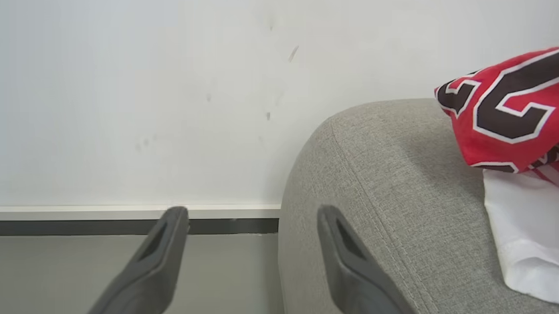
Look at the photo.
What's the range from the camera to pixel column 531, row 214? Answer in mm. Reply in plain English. The z-distance from the camera to pixel column 531, row 214 is 177mm.
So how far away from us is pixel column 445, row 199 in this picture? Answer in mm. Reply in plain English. The image puts pixel column 445, row 199 at a depth of 212mm.
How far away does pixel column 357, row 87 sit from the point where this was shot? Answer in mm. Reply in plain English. Pixel column 357, row 87 lies at roughly 497mm from the camera.
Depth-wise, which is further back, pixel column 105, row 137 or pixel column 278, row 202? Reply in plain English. Comparing how far pixel column 105, row 137 and pixel column 278, row 202 are from the camera, the farther is pixel column 278, row 202.
